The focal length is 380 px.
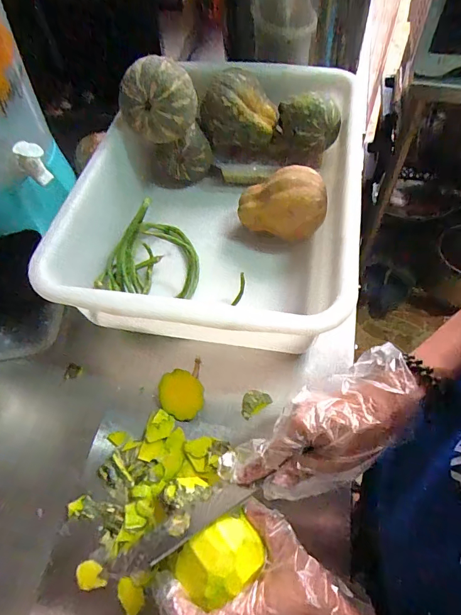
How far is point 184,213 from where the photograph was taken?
631 mm

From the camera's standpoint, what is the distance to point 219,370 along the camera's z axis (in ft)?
1.630

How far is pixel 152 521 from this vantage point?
39.1cm

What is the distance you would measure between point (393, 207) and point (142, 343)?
1202mm

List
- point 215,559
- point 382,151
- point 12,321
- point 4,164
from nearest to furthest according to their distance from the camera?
point 215,559 → point 4,164 → point 12,321 → point 382,151

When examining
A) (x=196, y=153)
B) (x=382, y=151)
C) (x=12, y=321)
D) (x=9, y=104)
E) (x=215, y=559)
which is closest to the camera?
(x=215, y=559)

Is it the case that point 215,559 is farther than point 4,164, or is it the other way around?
point 4,164

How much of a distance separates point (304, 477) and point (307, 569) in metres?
0.065

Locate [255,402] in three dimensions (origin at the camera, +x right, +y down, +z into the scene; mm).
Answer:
(30, 116, 462)

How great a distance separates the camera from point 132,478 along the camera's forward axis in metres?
0.416

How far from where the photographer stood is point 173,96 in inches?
19.89

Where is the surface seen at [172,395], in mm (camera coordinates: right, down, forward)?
(-69, 104, 449)

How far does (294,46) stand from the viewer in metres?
0.711

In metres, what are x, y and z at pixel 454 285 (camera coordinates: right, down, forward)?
(0.817, -0.079, 1.385)

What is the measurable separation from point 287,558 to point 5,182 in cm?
53.8

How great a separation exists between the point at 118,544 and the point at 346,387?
277 millimetres

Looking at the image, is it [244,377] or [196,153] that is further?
[196,153]

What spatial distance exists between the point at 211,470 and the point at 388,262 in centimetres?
121.4

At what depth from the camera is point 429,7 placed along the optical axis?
2.790 feet

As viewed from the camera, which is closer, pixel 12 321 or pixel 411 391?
pixel 411 391

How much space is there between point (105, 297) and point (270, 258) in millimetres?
279

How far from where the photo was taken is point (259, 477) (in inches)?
13.02

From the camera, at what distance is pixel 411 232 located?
1379 mm
